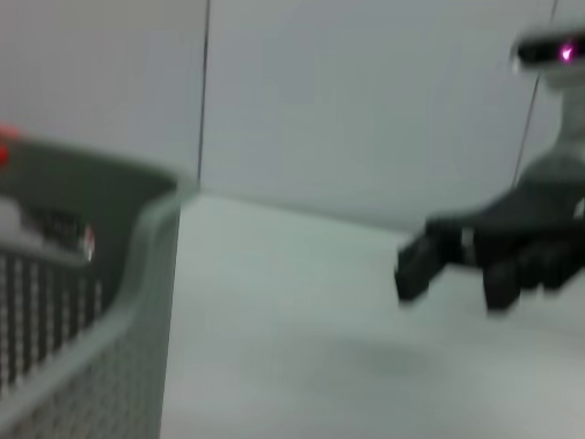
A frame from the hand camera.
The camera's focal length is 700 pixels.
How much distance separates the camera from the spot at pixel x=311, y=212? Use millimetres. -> About 914 mm from the camera.
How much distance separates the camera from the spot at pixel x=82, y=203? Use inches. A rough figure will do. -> Maybe 14 in.
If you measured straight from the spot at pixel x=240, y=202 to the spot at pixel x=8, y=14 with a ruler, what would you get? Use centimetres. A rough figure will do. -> About 36 cm.
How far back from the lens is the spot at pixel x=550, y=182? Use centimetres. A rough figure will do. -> Looks like 40 cm.
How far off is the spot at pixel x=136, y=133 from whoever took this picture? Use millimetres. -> The spot at pixel x=136, y=133 sits about 898 mm away.
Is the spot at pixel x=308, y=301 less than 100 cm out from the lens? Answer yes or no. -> yes
